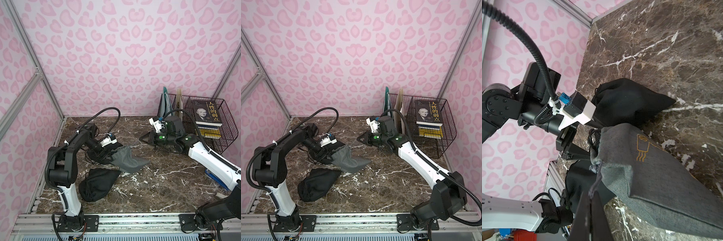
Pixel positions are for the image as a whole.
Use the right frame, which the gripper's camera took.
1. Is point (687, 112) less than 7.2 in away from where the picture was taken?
no
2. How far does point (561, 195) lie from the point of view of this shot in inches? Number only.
23.0
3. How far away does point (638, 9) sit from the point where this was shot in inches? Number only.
17.3
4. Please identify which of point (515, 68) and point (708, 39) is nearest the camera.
point (708, 39)
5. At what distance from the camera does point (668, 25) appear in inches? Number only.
14.0
